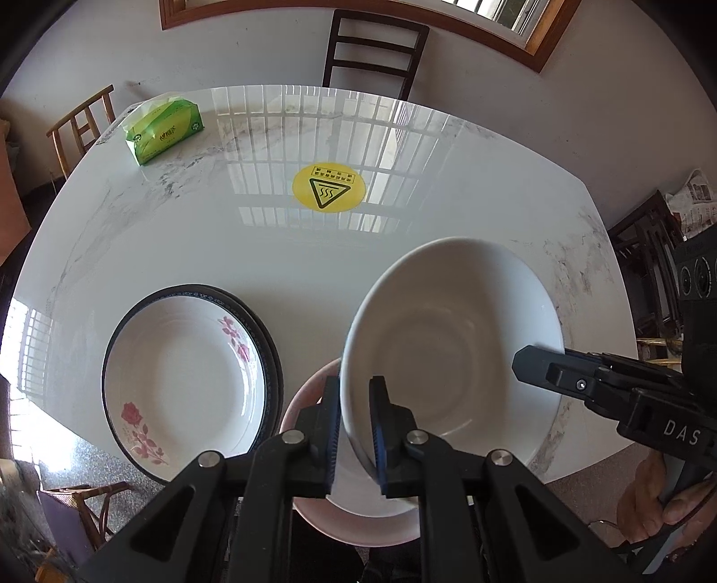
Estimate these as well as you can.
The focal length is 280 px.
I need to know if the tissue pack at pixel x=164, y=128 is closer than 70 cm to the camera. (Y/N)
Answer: Y
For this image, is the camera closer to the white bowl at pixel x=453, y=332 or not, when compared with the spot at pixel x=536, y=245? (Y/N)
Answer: Y
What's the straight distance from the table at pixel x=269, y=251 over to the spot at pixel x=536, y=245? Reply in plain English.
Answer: Somewhere around 40.9 cm.
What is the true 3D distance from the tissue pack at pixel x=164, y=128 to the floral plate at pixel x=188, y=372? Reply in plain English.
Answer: Straight line: 39.4 cm.
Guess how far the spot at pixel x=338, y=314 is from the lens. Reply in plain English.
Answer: The spot at pixel x=338, y=314 sits about 28.4 cm away.
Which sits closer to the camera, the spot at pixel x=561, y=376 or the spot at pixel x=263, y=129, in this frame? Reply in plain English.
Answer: the spot at pixel x=561, y=376
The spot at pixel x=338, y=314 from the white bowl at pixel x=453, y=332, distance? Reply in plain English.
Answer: About 15.7 cm apart.
